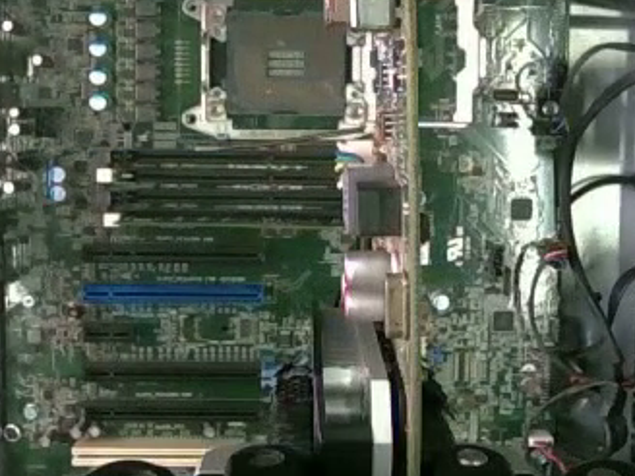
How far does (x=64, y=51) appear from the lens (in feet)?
1.222

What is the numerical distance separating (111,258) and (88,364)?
0.058 m

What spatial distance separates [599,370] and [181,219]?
0.227 meters

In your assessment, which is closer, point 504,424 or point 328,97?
point 328,97

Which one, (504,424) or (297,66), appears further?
(504,424)

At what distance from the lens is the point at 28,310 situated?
393 mm

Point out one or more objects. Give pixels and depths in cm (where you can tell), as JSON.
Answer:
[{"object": "gpu", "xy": [384, 198]}, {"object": "CPU socket", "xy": [277, 53], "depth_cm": 37.2}]

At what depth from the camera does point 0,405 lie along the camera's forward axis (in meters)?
0.397

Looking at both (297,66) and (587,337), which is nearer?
(297,66)

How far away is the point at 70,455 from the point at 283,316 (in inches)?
5.21

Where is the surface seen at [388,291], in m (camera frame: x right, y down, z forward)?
(0.012, 0.009, 0.132)

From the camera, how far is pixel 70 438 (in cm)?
40.3

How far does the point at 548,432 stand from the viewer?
1.333 ft

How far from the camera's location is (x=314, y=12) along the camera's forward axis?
36.9cm

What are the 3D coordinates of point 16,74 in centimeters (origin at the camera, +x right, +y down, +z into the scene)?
(-15.0, -8.1, 37.3)

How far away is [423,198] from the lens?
39.6 centimetres

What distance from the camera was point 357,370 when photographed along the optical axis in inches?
4.96

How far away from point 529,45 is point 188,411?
254 mm
